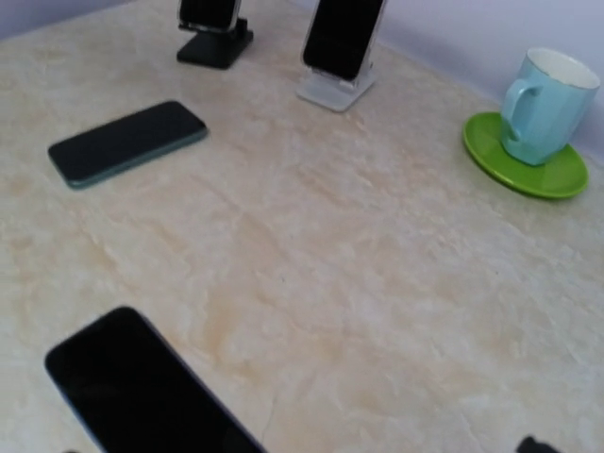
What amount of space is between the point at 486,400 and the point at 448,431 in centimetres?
3.9

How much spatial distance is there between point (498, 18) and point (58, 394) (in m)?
0.64

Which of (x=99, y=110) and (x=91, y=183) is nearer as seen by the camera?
(x=91, y=183)

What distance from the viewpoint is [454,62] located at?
2.158 feet

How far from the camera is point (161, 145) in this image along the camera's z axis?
17.38 inches

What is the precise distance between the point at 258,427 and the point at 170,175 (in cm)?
24.2

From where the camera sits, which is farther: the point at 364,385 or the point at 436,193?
the point at 436,193

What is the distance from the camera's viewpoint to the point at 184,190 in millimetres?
414

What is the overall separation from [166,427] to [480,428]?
20.0 centimetres

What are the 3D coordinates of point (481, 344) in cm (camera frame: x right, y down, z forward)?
(13.7, 8.8, 33.9)

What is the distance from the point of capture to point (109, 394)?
0.27m

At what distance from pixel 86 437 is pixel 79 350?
57mm

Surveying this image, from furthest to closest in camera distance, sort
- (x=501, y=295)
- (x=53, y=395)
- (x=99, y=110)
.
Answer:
1. (x=99, y=110)
2. (x=501, y=295)
3. (x=53, y=395)

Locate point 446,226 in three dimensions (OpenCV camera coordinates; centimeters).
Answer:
(13.5, 0.0, 42.3)

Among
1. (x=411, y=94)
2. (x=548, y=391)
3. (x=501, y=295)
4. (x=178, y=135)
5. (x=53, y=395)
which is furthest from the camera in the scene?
(x=411, y=94)

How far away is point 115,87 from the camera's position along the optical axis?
0.52 metres

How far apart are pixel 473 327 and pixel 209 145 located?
0.959 ft

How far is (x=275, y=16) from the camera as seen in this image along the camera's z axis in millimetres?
716

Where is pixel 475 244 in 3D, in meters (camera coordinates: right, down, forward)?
(0.158, 0.016, 0.412)

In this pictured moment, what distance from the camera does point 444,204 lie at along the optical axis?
445mm

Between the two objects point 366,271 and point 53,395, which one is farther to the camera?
point 366,271

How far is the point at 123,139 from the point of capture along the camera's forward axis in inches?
17.43

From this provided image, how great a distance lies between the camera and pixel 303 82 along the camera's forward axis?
0.56 meters
